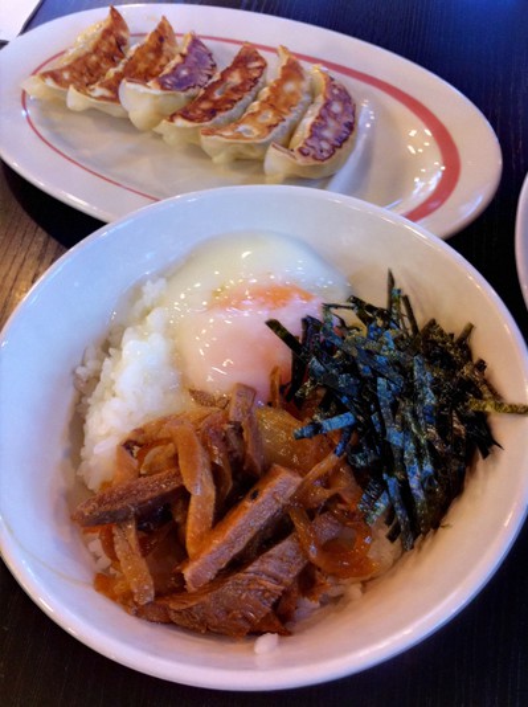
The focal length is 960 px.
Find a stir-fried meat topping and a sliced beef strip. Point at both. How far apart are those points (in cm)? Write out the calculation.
Stir-fried meat topping: at (226, 518), depth ≈ 27.0 cm
Sliced beef strip: at (244, 591), depth ≈ 26.4 cm
Offset in the image plane ≈ 2.0 cm
Depth offset = 27.0 - 26.4 = 0.6 cm
Total distance = sqrt(offset in the image plane^2 + depth offset^2) = sqrt(2.0^2 + 0.6^2) = 2.1 cm
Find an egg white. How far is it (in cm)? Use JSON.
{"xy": [244, 307], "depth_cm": 33.6}
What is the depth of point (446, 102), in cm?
43.9
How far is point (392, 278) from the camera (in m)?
0.324
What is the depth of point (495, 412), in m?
0.280
